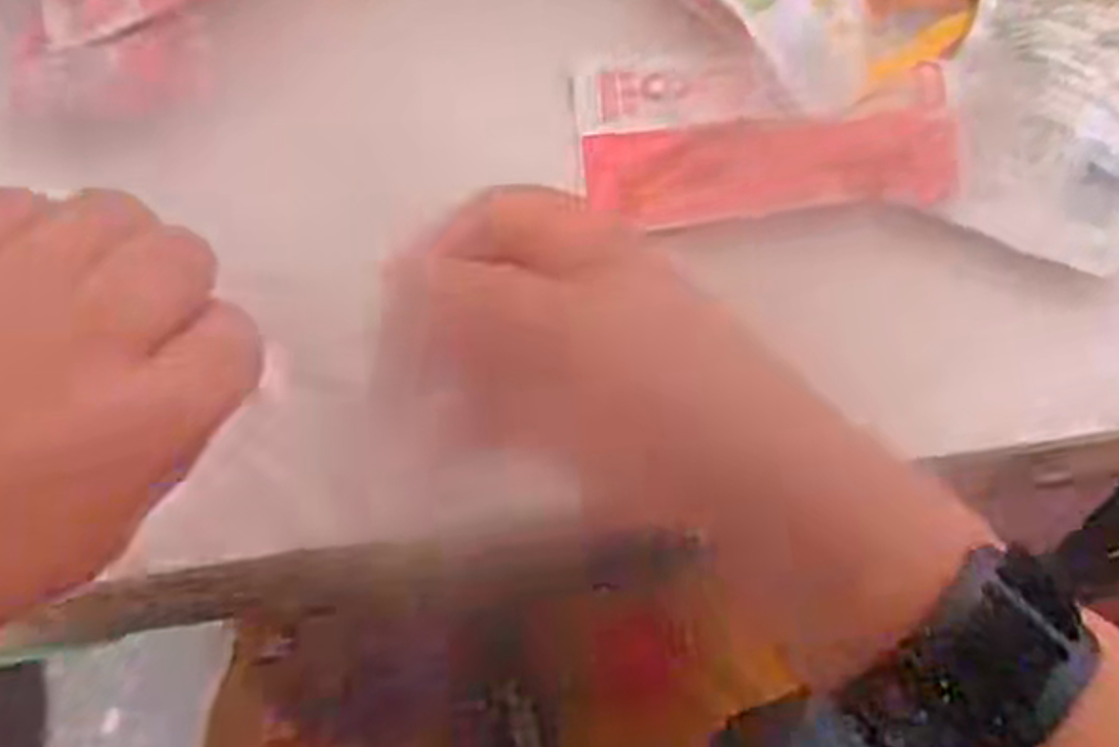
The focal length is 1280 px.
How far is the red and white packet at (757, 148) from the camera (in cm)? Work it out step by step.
Edge pixels: (577, 145), (956, 145)
Physical size: about 13.5 cm
Size in the image = 956 - 577 = 379 px
Distance from the camera = focal length * physical size / size in the image = 1280 * 13.5 / 379 = 45.6 cm
